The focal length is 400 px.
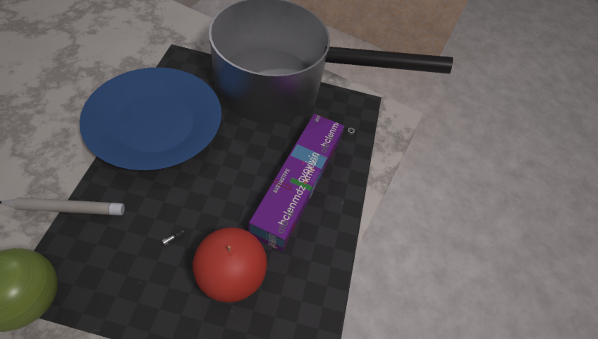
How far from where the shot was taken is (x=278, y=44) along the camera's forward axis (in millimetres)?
678

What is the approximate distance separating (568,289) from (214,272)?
1.38 meters

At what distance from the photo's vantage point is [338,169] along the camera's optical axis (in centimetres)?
56.6

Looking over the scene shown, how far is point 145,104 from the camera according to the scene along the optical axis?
1.925ft

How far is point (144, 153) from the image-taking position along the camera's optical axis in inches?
21.17

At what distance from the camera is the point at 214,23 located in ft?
1.87

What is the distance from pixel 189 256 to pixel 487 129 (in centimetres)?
156.7

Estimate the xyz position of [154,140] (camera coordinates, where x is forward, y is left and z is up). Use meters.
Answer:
(0.554, 0.199, 0.040)

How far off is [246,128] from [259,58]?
14.8cm

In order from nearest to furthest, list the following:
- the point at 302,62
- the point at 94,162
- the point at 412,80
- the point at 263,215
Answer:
the point at 263,215, the point at 94,162, the point at 302,62, the point at 412,80

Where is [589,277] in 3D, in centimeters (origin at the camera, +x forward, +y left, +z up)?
(136.9, -98.6, -36.8)

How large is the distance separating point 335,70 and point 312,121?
4.281 ft

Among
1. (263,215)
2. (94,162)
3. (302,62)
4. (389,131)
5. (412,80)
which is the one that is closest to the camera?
(263,215)

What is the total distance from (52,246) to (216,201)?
0.19 m

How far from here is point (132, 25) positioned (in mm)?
688

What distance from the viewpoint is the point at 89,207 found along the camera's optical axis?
47.7 cm

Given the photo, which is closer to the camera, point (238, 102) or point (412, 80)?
point (238, 102)

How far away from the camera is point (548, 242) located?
1429mm

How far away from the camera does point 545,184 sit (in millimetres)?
1574

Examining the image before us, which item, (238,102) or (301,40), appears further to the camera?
(301,40)

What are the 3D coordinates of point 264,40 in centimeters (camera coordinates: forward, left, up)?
(67.2, 5.8, 21.5)

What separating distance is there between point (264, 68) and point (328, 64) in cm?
122.0
